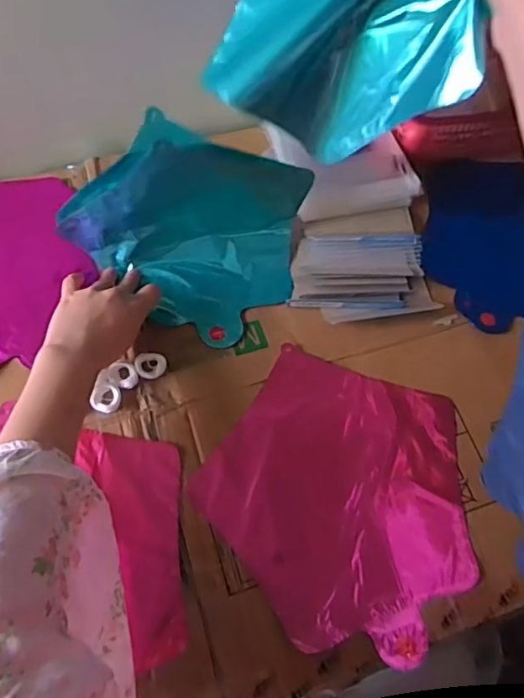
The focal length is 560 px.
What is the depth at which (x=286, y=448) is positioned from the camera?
1.634 feet

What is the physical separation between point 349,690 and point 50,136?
2.164 ft

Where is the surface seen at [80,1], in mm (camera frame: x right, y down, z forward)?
(-192, -367, 589)

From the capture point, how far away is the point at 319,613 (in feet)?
1.46

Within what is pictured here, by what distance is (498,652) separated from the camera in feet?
4.02

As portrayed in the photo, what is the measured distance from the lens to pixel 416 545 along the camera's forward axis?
18.62 inches

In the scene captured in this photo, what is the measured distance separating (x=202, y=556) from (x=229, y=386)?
15.1 cm

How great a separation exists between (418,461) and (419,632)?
0.454ft

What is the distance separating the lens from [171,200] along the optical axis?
51.4cm

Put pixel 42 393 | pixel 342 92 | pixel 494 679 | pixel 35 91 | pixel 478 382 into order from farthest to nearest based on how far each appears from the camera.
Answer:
pixel 494 679 > pixel 35 91 > pixel 478 382 > pixel 342 92 > pixel 42 393

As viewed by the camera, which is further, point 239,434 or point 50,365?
point 239,434

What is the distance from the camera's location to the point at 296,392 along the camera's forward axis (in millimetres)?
518

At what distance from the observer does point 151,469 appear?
0.49 m

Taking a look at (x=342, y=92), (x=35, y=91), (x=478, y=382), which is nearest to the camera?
(x=342, y=92)

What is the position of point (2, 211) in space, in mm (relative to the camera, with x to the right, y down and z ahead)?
(-288, -152, 619)

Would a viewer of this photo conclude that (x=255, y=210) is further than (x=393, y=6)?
Yes

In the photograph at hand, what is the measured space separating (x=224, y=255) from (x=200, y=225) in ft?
0.17

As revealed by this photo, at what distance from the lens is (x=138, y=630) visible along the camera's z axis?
42.7cm

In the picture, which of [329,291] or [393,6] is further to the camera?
[329,291]

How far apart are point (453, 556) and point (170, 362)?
0.995 ft

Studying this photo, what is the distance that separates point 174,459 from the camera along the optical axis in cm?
49.2

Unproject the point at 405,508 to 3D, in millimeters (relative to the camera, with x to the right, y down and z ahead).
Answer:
(124, 139, 484)

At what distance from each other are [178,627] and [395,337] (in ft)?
1.06
